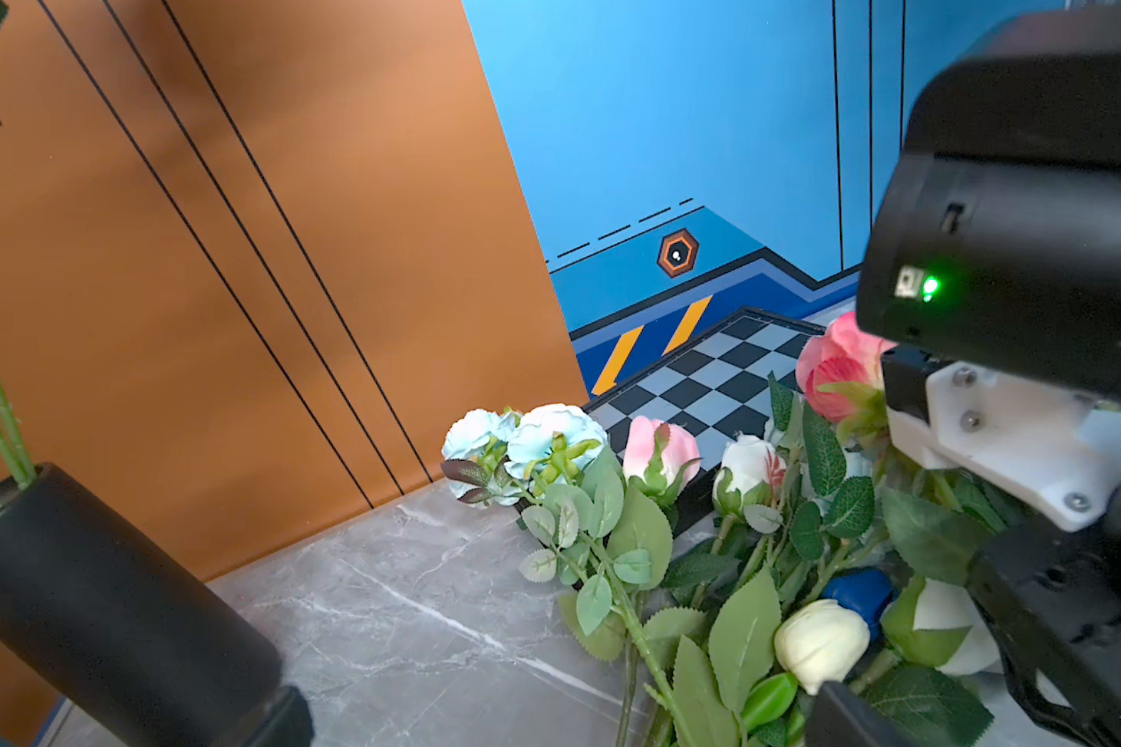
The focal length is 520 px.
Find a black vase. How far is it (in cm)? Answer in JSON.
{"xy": [99, 610], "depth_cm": 30.4}
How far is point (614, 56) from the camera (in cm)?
44.9
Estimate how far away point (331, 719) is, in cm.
36.7
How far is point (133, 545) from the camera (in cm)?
33.3
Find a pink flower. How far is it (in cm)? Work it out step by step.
Pixel: (841, 355)
Edges: (820, 336), (869, 394)
Span in pixels = √((869 - 820)² + (394 - 336)²) = 76 px
Actual span ≈ 3.9 cm
Distance = focal length · actual span / span in pixels = 520 · 3.9 / 76 = 26.7 cm
